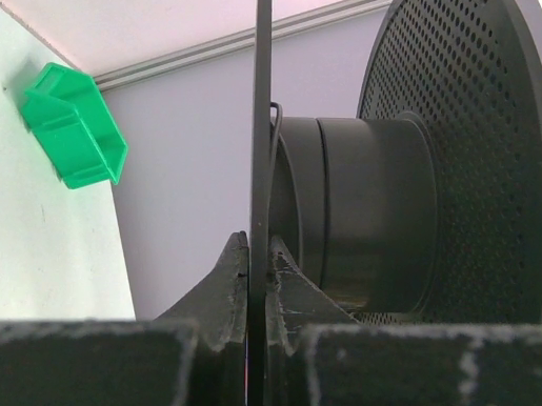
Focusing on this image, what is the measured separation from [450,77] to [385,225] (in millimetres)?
54

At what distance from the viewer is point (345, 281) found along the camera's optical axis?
0.542 ft

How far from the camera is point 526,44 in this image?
11.3cm

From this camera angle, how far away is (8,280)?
1.700 ft

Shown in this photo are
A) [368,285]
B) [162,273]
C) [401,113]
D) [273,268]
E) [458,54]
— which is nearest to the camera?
[273,268]

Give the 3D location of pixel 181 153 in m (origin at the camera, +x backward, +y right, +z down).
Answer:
(-0.947, -0.188, -0.105)

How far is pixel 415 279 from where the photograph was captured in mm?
162

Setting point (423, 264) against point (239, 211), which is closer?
point (423, 264)

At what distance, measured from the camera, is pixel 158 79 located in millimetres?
980

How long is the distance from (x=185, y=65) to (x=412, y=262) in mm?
907

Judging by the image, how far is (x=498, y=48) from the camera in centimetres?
12.2

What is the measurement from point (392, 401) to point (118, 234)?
883 mm

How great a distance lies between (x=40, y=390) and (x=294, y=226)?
0.432 feet

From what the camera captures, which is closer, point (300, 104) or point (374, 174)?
point (374, 174)

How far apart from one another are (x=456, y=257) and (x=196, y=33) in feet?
2.85

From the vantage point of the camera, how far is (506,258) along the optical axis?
11.8cm

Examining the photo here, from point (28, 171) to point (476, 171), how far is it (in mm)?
625

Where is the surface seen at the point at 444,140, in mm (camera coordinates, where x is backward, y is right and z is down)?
(-153, 59, -21)

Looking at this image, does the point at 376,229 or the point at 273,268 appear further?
the point at 376,229

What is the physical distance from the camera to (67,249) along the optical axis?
666 millimetres

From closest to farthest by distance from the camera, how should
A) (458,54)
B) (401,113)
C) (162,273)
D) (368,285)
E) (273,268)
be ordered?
(273,268) → (458,54) → (368,285) → (401,113) → (162,273)

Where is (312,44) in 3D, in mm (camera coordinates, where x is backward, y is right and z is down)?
(-957, 88, -338)

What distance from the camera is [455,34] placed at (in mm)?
146
